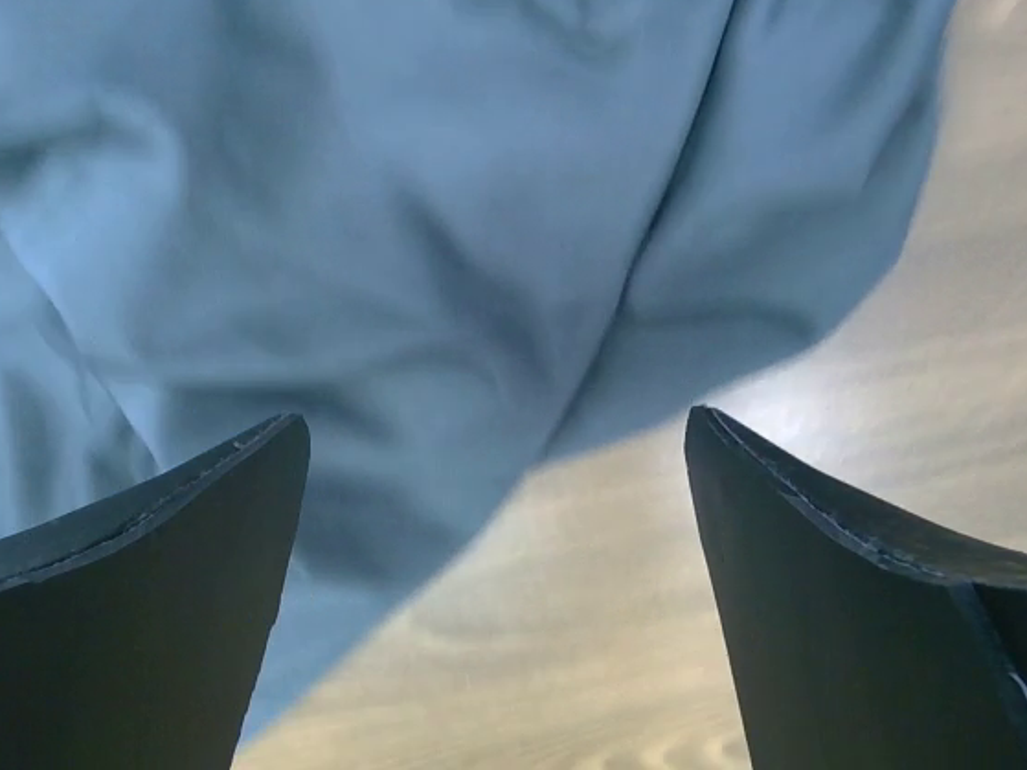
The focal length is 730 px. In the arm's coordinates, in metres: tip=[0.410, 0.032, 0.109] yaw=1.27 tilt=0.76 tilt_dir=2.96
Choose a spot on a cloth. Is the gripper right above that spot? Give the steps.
Cloth: at (465, 177)
Spot straight below the gripper: (531, 364)
Gap right in the image: about -0.020 m
Gap up in the image: about 0.057 m
Image right, in the arm's axes = (cos(yaw), sin(yaw)) = (cos(1.27), sin(1.27)) = (0.296, 0.955)
Image up, in the arm's axes = (-sin(yaw), cos(yaw)) = (-0.955, 0.296)
Move = gap right * image right + gap up * image up = -0.020 * (0.296, 0.955) + 0.057 * (-0.955, 0.296) = (-0.060, -0.002) m
Target = tip + move = (0.410, 0.032) + (-0.060, -0.002) = (0.350, 0.030) m
Distance to move = sqrt((-0.060)^2 + (-0.002)^2) = 0.060 m
Lined up (within 0.02 m)? 0.060 >= 0.02, so no
